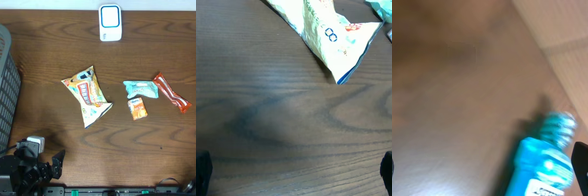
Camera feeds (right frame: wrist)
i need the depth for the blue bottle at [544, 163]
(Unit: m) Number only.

0.180

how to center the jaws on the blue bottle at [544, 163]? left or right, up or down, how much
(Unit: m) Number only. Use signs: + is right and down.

0.068, 0.065

